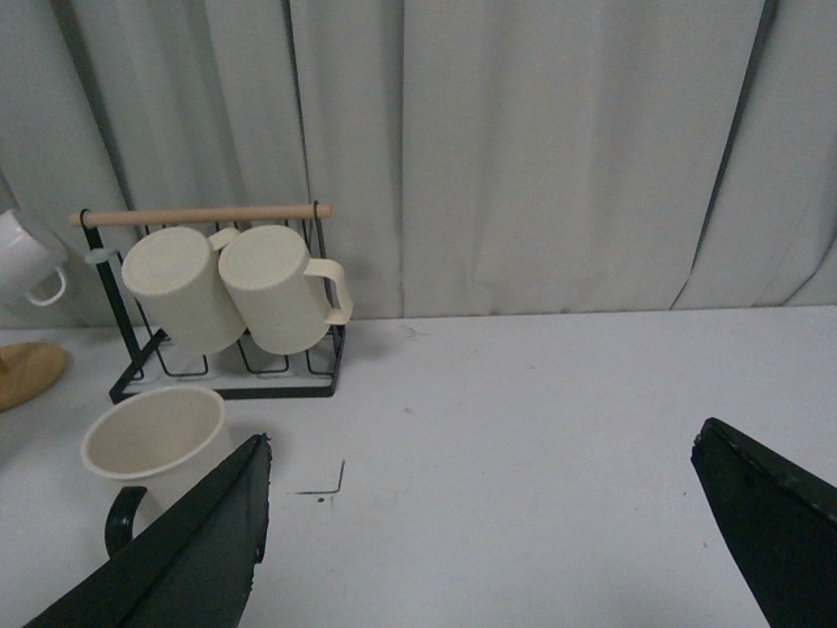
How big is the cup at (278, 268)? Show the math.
Actual span ~ 12.0 cm
Edge pixels: (257, 226), (317, 342)
Span in the image = sqrt((317 - 257)**2 + (342 - 226)**2) = 131 px
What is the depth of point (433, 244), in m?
0.583
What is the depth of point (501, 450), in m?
0.460
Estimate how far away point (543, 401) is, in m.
0.518
